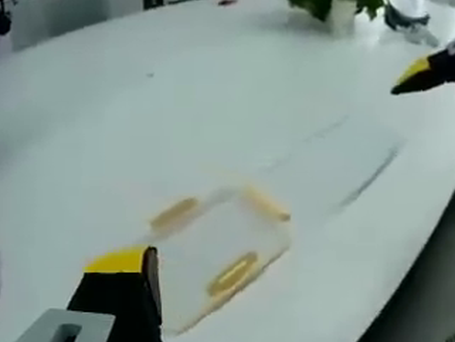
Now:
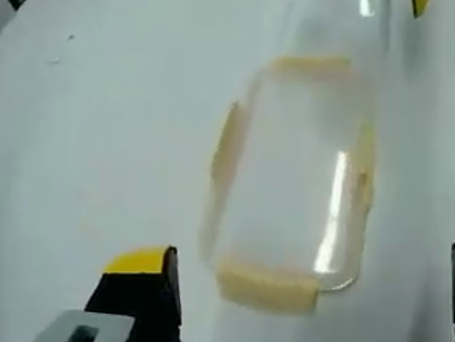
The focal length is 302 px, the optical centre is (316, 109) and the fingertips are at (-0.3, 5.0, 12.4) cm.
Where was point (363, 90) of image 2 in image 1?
[279, 240]
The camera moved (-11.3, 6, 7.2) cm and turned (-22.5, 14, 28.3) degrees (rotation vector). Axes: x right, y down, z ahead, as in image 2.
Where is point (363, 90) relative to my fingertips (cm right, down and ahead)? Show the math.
Same point in image 1: (279, 240)
Lens distortion: large, but it has little effect on this depth
With the camera's turn undone = (279, 240) rotated by (22.5, -14, -28.3) degrees = (246, 139)
Parallax in x = 246 − 363 = -117 px
Pixels from centre = 246 − 316 = -70 px
Depth = (focal length × move right − pixels from centre × move ahead) ÷ parallax = (302 × (-11.3) − (-70) × 7.2) ÷ (-117) = (-3412.6 − (-504)) ÷ (-117) = -2908.6 ÷ (-117) = 24.9 cm
Right of the camera = (x − centre x) × depth ÷ focal length = (363 − 316) × 24.9 ÷ 302 = 3.9 cm
Down from the camera = (y − centre y) × depth ÷ focal length = (90 − 109) × 24.9 ÷ 302 = -1.6 cm
From the fingertips = (right, down, depth) − fingertips = (3.9, -1.6, 24.9) − (-0.3, 5.0, 12.4) = (4.2, -6.6, 12.5) cm
Between the fingers? no
